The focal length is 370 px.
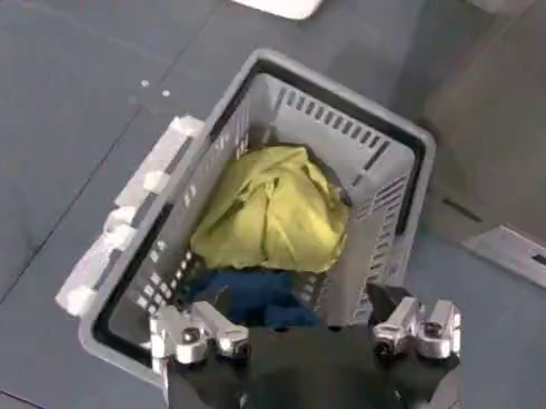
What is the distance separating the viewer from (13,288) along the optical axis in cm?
52.7

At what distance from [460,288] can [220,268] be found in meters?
0.451

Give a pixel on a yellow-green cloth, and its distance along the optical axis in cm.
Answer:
(270, 210), 52.5 cm

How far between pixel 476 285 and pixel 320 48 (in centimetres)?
57.6

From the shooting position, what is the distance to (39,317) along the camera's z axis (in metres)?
0.517

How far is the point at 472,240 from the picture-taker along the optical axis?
68.0 centimetres

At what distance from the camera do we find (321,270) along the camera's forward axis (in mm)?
548

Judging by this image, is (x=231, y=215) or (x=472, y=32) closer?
(x=231, y=215)

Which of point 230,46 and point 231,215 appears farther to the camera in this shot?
point 230,46

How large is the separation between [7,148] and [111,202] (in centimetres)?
19.6

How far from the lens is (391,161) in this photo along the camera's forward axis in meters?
0.555

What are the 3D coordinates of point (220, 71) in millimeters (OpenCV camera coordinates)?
(-102, -263, 728)

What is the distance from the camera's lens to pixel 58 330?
0.515 meters

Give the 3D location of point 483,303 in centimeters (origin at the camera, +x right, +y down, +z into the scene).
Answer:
(38.8, 18.3, 66.0)

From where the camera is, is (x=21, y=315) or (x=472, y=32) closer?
(x=21, y=315)

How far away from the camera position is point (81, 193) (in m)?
0.592

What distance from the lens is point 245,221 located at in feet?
1.695

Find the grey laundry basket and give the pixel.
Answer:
(397, 145)

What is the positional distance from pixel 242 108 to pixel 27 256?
15.12 inches
